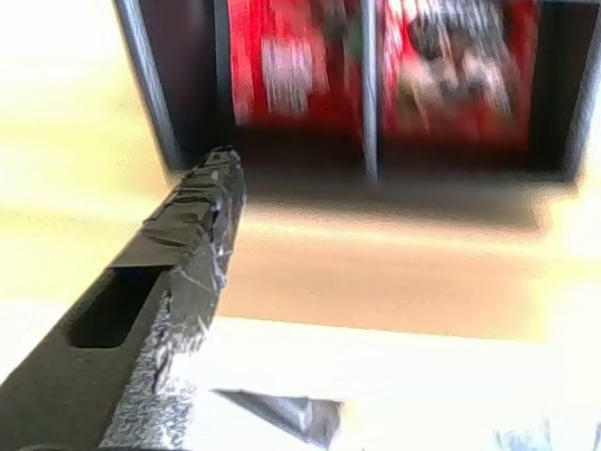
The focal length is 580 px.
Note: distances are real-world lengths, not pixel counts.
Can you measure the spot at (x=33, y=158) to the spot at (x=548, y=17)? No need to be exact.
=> approximately 9 in
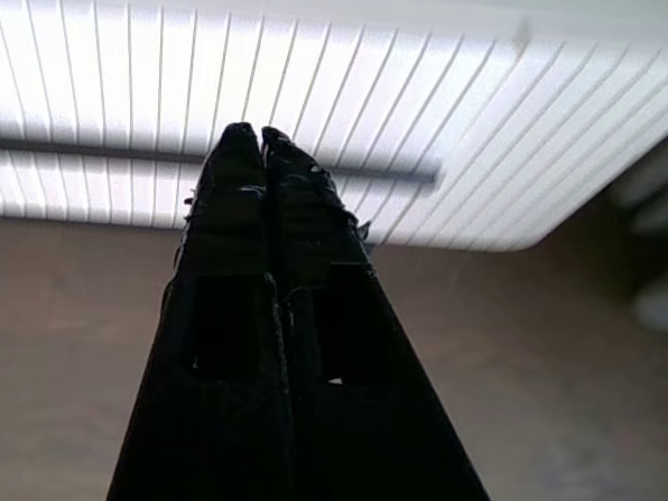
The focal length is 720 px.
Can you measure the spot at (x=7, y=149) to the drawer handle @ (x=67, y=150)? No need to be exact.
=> approximately 2 in
